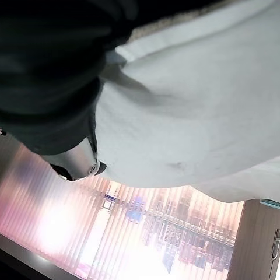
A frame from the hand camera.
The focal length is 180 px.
### How far are point x=212, y=159 and point x=244, y=36 from each other?
(A) 4.6 inches (B) 3.1 inches
(B) 3.1 inches

### Please report the distance between the lens and point x=204, y=16.
(A) 7.9 inches (B) 2.8 inches (C) 4.7 inches (D) 13.3 inches
(B) 2.8 inches

### Relative to the camera, is point x=104, y=116 nearer than point x=244, y=36?
(A) Yes (B) No
(B) No

### distance camera point x=212, y=159
(A) 7.5 inches (B) 5.3 inches
(B) 5.3 inches

### Now determine: point x=113, y=130 or point x=17, y=120, which is farther from the camera?
(A) point x=113, y=130 (B) point x=17, y=120
(A) point x=113, y=130

### depth of point x=251, y=57
(A) 3.4 inches (B) 6.4 inches (C) 22.9 inches (D) 12.1 inches
(A) 3.4 inches

